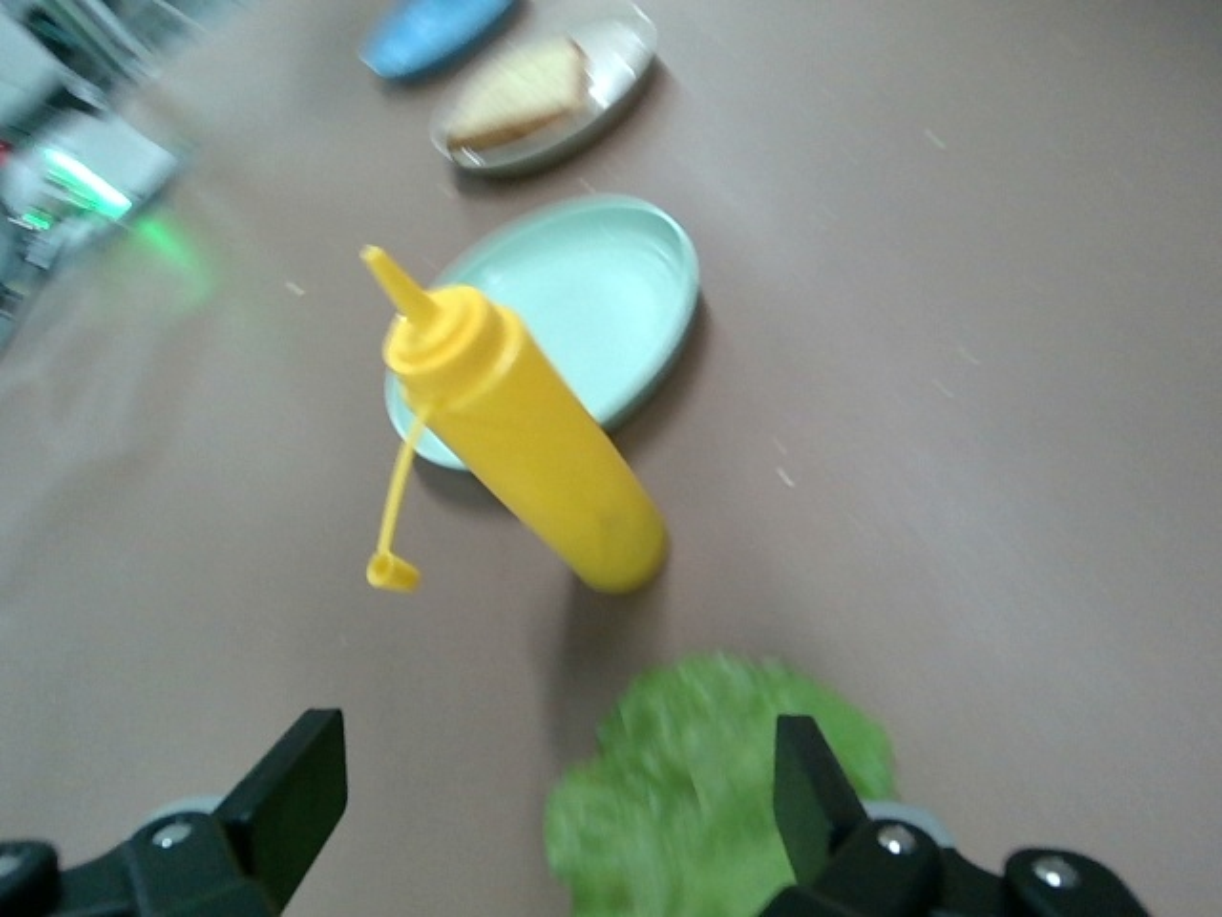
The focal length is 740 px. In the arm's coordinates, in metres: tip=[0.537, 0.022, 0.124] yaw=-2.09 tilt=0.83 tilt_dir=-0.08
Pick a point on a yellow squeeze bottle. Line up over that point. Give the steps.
Yellow squeeze bottle: pixel (472, 371)
Where the gripper would land: (724, 814)
Gap right in the image ≈ -0.031 m
Gap up in the image ≈ 0.111 m
Image right, in the arm's axes = (cos(yaw), sin(yaw)) = (cos(-2.09), sin(-2.09)) = (-0.496, -0.868)
Image up, in the arm's axes = (-sin(yaw), cos(yaw)) = (0.868, -0.496)
Move = gap right × image right + gap up × image up = -0.031 × (-0.496, -0.868) + 0.111 × (0.868, -0.496) = (0.112, -0.028) m
New position = tip + move = (0.537, 0.022) + (0.112, -0.028) = (0.649, -0.006) m
Length of the move = √(0.112² + (-0.028)²) = 0.115 m
Lined up to begin with (within 0.02 m)? 0.115 ≥ 0.02, so no
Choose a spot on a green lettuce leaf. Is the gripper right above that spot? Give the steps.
Green lettuce leaf: pixel (659, 830)
Where the gripper would land: (724, 814)
Gap right in the image ≈ -0.024 m
Gap up in the image ≈ -0.003 m
Image right, in the arm's axes = (cos(yaw), sin(yaw)) = (cos(-2.09), sin(-2.09)) = (-0.496, -0.868)
Image up, in the arm's axes = (-sin(yaw), cos(yaw)) = (0.868, -0.496)
Move = gap right × image right + gap up × image up = -0.024 × (-0.496, -0.868) + (-0.003) × (0.868, -0.496) = (0.009, 0.022) m
New position = tip + move = (0.537, 0.022) + (0.009, 0.022) = (0.546, 0.044) m
Length of the move = √(0.009² + 0.022²) = 0.024 m
Lined up (within 0.02 m)? 0.024 ≥ 0.02, so no
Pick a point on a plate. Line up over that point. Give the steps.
Plate: pixel (600, 272)
Where the gripper would land: (724, 814)
Gap right in the image ≈ -0.053 m
Gap up in the image ≈ 0.314 m
Image right, in the arm's axes = (cos(yaw), sin(yaw)) = (cos(-2.09), sin(-2.09)) = (-0.496, -0.868)
Image up, in the arm's axes = (-sin(yaw), cos(yaw)) = (0.868, -0.496)
Move = gap right × image right + gap up × image up = -0.053 × (-0.496, -0.868) + 0.314 × (0.868, -0.496) = (0.299, -0.110) m
New position = tip + move = (0.537, 0.022) + (0.299, -0.110) = (0.836, -0.088) m
Length of the move = √(0.299² + (-0.110)²) = 0.319 m
Lined up to begin with (within 0.02 m)? 0.319 ≥ 0.02, so no
